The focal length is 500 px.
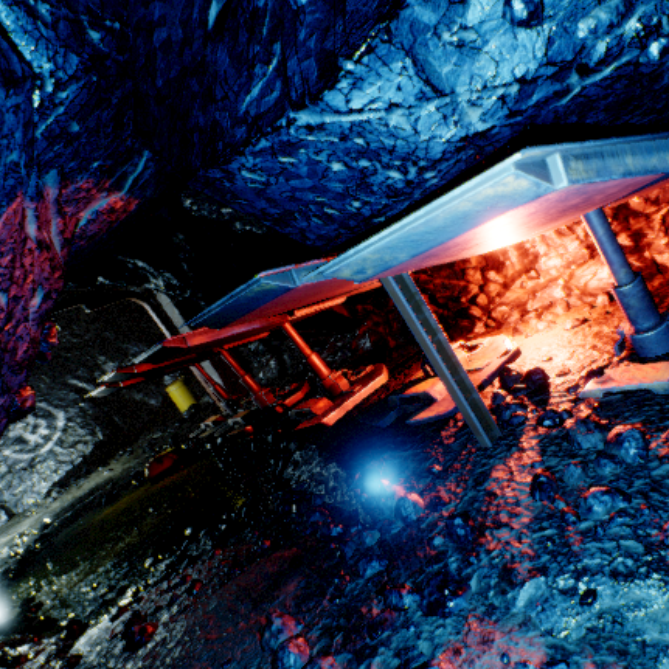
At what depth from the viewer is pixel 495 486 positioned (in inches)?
144

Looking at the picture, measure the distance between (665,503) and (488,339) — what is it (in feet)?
13.4

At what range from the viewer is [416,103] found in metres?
1.92

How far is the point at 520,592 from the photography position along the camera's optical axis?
2678mm

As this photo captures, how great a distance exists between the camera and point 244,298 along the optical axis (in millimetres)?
4561

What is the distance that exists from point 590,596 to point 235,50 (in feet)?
10.1

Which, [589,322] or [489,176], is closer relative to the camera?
[489,176]

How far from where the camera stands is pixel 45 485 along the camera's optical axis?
15.2 meters

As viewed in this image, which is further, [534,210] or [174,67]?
[534,210]

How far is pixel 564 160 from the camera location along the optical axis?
7.25 feet

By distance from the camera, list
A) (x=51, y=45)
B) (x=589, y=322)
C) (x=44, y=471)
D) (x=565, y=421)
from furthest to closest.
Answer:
(x=44, y=471) > (x=589, y=322) > (x=565, y=421) > (x=51, y=45)

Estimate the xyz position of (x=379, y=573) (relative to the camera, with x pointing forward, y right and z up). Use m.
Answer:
(3.58, 0.35, -1.81)

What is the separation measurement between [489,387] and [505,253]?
8.57 ft

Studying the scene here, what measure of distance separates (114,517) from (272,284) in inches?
328

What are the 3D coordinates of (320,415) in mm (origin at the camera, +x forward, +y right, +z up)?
(7751, -178, -1297)

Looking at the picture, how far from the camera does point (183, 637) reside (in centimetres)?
420

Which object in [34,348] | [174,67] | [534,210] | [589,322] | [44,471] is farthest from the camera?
[44,471]

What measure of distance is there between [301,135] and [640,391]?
3288 mm

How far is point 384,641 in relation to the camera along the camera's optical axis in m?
2.90

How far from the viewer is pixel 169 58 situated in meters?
2.51

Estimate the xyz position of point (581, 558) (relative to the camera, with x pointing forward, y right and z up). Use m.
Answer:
(2.63, 1.43, -1.29)

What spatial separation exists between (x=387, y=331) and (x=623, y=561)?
7982 millimetres

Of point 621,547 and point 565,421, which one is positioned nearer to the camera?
point 621,547
